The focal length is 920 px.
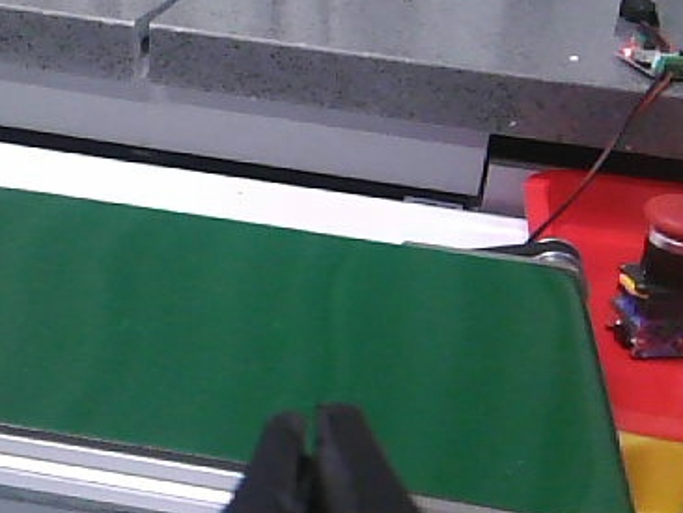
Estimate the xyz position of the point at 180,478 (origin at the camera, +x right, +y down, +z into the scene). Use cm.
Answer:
(-4.7, 6.5, 27.0)

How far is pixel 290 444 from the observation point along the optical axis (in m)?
0.101

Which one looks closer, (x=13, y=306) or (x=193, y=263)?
(x=13, y=306)

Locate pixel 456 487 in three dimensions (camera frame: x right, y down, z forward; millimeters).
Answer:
(33, 67, 272)

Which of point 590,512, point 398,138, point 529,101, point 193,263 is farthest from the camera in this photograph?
point 398,138

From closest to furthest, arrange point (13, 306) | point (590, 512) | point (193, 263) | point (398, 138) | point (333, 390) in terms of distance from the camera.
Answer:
1. point (590, 512)
2. point (333, 390)
3. point (13, 306)
4. point (193, 263)
5. point (398, 138)

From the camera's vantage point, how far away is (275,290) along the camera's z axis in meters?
0.356

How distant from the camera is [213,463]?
0.883 ft

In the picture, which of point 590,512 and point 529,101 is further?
point 529,101

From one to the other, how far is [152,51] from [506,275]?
29.3 centimetres

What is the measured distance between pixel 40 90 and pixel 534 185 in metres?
0.328

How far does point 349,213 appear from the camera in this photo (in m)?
0.577

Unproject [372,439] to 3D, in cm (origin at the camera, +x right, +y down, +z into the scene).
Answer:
(0.3, 2.1, 10.5)

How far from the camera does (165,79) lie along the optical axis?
0.574 meters

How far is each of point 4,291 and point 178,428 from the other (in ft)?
0.328

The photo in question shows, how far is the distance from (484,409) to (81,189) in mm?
349

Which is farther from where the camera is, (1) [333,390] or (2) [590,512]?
(1) [333,390]

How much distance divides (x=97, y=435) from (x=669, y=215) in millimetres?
283

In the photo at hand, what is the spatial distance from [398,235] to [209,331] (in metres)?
0.247

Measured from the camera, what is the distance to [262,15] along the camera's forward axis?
0.600 meters

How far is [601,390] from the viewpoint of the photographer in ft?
1.065

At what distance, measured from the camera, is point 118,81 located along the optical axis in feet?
1.903

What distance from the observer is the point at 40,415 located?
0.909ft
